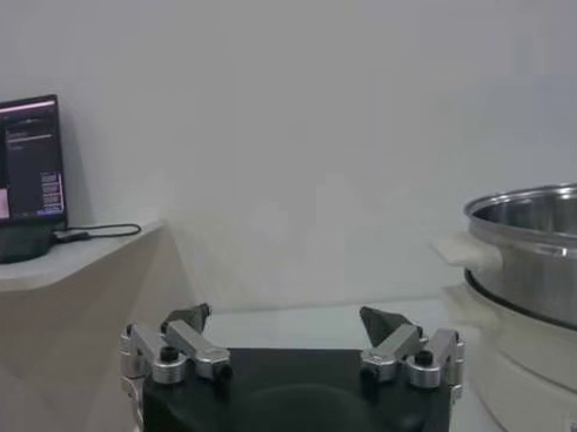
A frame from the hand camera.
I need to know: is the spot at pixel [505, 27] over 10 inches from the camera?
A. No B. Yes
B

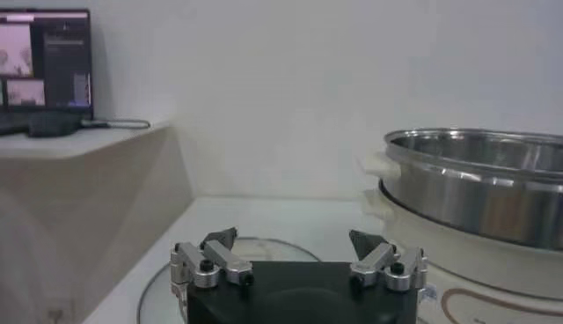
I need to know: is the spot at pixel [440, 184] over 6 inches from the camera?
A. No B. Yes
B

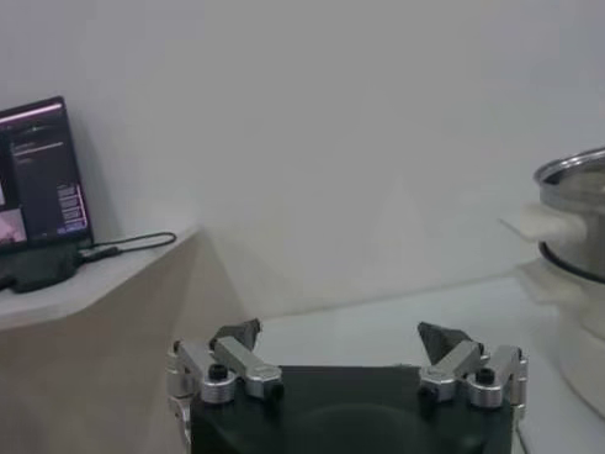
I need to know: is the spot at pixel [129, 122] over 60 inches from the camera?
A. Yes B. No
B

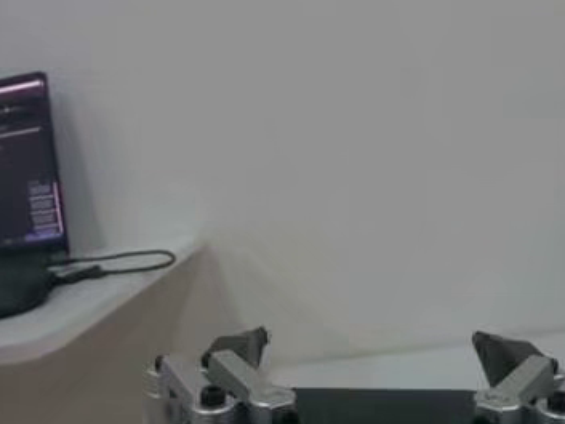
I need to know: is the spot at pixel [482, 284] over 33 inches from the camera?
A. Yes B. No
B

